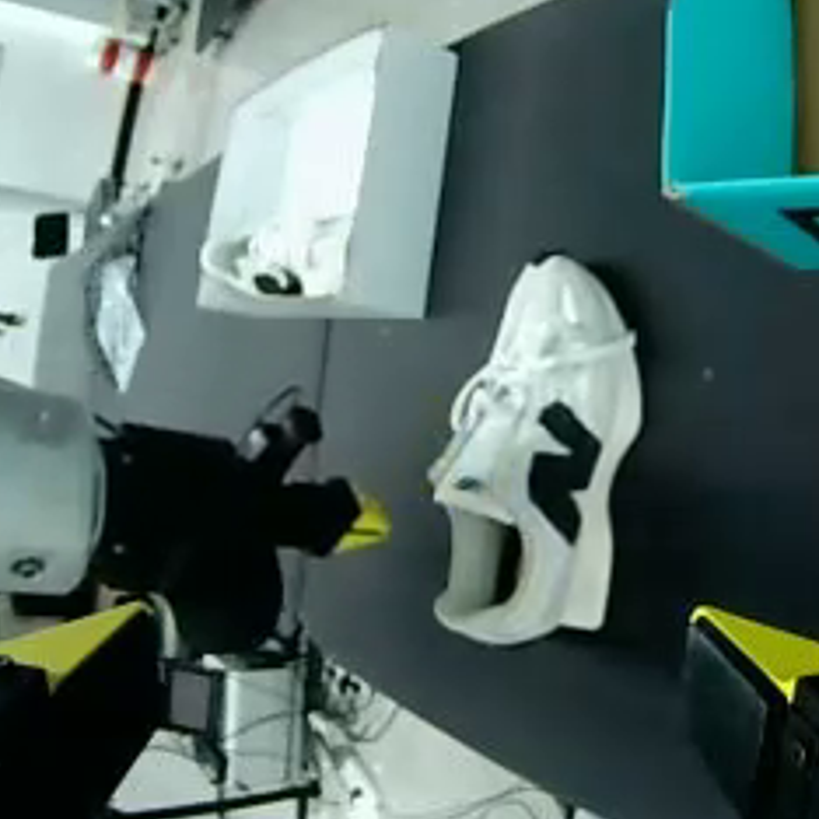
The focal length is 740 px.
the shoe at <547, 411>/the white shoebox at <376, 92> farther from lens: white shoebox
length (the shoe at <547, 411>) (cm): 27.9
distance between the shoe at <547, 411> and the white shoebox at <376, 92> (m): 0.375
